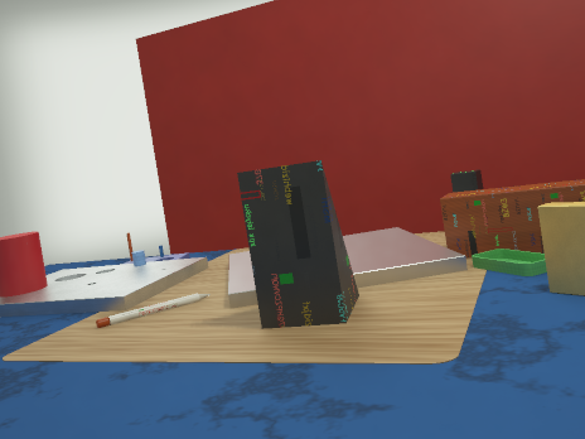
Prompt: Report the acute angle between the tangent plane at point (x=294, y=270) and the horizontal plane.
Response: 90 deg

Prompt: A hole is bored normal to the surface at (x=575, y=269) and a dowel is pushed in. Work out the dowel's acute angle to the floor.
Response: 0 deg

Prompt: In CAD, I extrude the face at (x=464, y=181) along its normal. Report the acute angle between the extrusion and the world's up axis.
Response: 90 deg

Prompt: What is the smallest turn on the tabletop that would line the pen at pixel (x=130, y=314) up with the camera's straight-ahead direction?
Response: 60 deg

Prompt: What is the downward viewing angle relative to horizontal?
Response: 7 deg

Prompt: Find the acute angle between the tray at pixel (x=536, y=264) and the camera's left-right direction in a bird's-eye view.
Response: 66 deg

